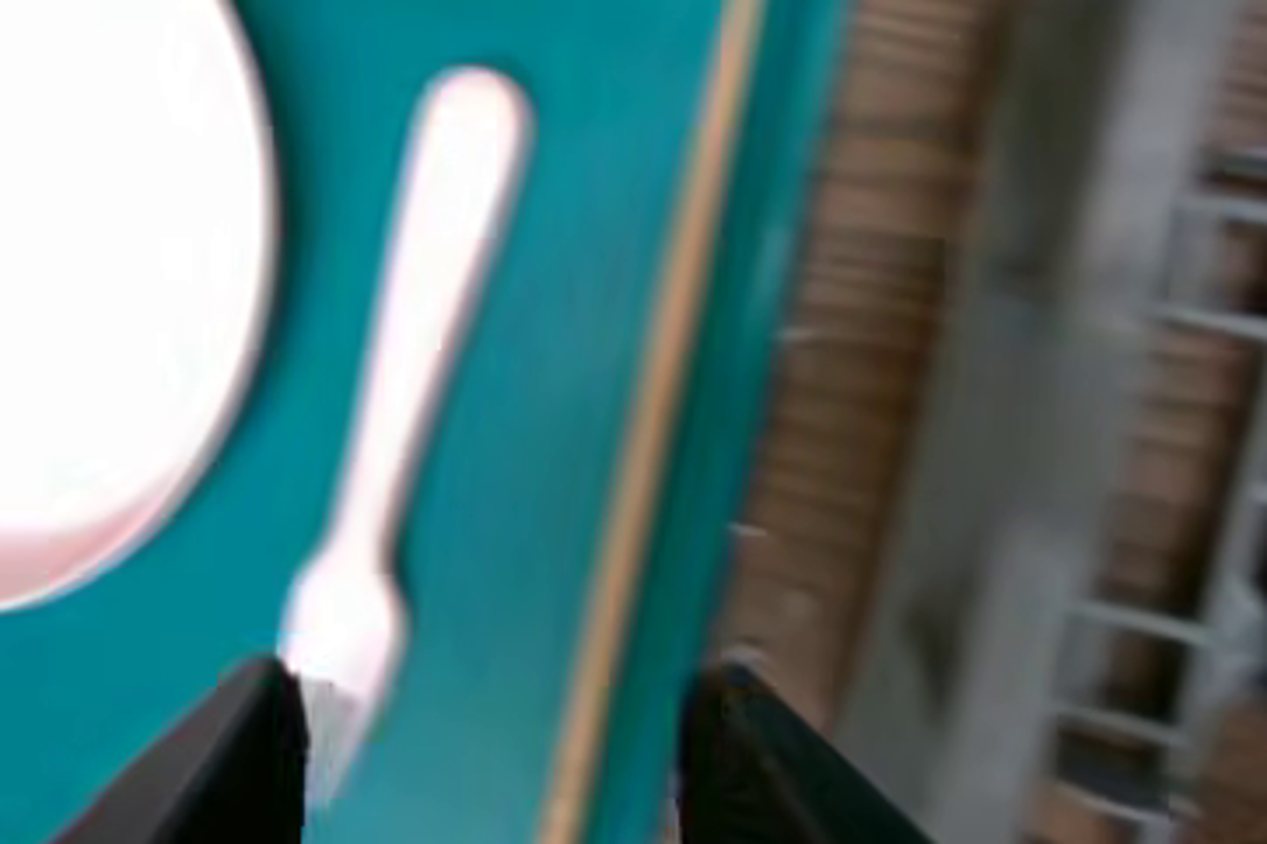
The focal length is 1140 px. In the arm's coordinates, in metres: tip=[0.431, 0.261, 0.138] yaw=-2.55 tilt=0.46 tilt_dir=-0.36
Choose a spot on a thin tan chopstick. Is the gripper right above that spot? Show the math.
Thin tan chopstick: at (631, 506)
Spot straight below the gripper: (681, 443)
Offset right in the picture ≈ -0.011 m
Offset up in the picture ≈ -0.014 m
Picture right, in the arm's axes = (cos(yaw), sin(yaw)) = (cos(-2.55), sin(-2.55)) = (-0.830, -0.558)
Picture up, in the arm's axes = (-sin(yaw), cos(yaw)) = (0.558, -0.830)
Move = offset right · picture right + offset up · picture up = -0.011 · (-0.830, -0.558) + (-0.014) · (0.558, -0.830) = (0.001, 0.018) m
Goal = tip + move = (0.431, 0.261) + (0.001, 0.018) = (0.432, 0.279) m
Length of the move = √(0.001² + 0.018²) = 0.018 m
Lined up (within 0.02 m)? 0.018 < 0.02, so yes
